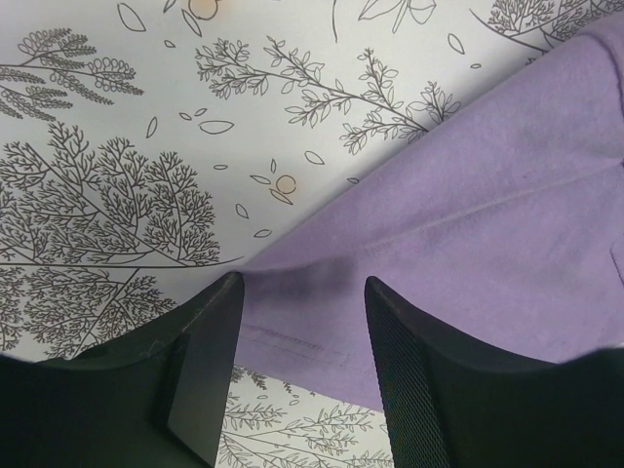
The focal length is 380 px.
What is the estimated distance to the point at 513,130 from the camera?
0.136 meters

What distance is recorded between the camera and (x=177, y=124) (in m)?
0.127

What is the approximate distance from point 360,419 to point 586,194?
0.155 metres

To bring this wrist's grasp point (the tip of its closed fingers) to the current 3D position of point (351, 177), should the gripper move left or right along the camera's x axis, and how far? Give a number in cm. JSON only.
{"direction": "right", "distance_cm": 1.9}

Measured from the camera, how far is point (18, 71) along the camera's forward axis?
0.113 m

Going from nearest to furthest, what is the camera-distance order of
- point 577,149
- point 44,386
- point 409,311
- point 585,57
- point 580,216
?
point 44,386
point 409,311
point 585,57
point 577,149
point 580,216

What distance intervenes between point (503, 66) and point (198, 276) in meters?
0.139

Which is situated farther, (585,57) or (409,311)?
(585,57)

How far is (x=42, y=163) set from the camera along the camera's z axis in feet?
0.408

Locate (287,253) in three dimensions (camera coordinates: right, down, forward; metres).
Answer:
(-0.007, 0.006, 0.151)

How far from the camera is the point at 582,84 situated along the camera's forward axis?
12.8 centimetres

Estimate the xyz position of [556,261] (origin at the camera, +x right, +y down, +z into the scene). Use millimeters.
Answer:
(121, 12, 182)

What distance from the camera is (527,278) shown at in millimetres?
184

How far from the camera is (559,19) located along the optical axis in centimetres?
13.3

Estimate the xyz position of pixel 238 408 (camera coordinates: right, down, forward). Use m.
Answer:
(-0.032, 0.083, 0.186)

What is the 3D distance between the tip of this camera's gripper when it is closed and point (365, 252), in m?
0.030

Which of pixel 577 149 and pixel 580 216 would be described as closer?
pixel 577 149

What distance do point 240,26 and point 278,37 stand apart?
0.012 m

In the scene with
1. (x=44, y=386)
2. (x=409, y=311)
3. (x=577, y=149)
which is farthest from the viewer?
(x=577, y=149)

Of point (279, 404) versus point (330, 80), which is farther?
point (279, 404)

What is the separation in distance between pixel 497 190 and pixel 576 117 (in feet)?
0.118

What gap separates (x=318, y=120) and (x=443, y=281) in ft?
0.309

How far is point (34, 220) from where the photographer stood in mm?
132

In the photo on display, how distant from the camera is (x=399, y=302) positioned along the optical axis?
111 mm

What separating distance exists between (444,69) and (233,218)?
9.3cm

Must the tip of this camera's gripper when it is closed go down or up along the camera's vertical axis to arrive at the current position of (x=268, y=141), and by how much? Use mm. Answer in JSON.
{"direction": "up", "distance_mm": 52}

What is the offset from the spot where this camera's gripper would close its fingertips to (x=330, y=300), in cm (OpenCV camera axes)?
(1.3, 0.9, 1.7)
